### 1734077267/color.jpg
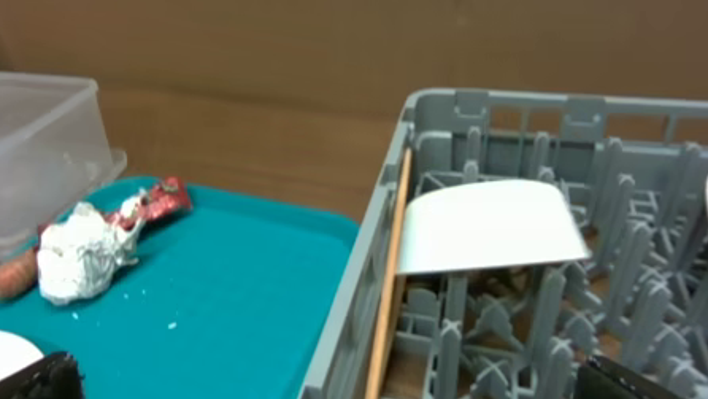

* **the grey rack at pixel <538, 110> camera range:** 45 cm
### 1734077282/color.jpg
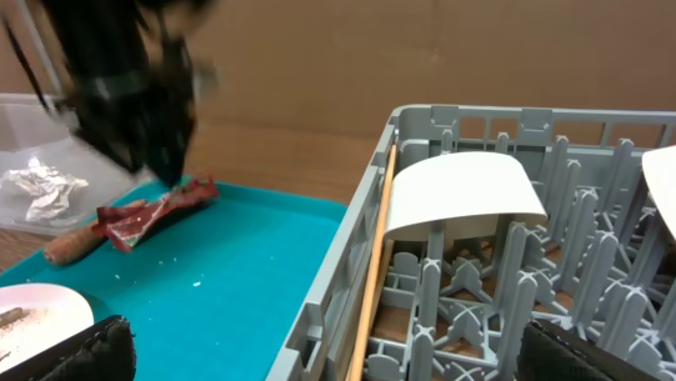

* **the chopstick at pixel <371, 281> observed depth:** 29 cm
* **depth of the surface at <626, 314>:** 22 cm
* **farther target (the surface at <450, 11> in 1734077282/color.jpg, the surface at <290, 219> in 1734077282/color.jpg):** the surface at <450, 11> in 1734077282/color.jpg
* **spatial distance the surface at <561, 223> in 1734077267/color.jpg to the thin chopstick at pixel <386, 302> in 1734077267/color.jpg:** 11 cm
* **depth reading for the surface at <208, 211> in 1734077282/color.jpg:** 47 cm
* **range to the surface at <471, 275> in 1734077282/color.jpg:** 32 cm
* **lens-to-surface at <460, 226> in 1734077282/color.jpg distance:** 35 cm
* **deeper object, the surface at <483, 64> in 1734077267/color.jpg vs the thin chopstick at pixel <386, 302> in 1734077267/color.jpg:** the surface at <483, 64> in 1734077267/color.jpg
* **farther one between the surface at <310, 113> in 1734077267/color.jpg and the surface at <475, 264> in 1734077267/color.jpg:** the surface at <310, 113> in 1734077267/color.jpg
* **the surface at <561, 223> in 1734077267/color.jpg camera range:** 29 cm
